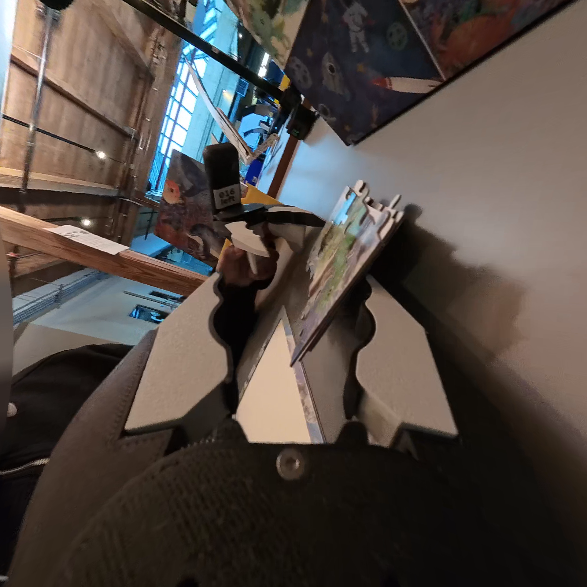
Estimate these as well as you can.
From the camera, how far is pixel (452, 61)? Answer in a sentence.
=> The camera is 16 centimetres from pixel (452, 61).
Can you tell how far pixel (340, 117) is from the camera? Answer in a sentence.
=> Pixel (340, 117) sits about 27 centimetres away.
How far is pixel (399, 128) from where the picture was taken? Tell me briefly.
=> 21 centimetres from the camera.
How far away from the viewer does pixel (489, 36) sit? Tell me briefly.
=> Estimated at 14 centimetres.
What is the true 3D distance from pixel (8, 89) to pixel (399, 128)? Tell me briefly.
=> Approximately 455 centimetres.
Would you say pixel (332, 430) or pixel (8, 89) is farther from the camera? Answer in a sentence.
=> I think pixel (8, 89).
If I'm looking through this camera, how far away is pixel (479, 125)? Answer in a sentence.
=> The depth is 14 centimetres.
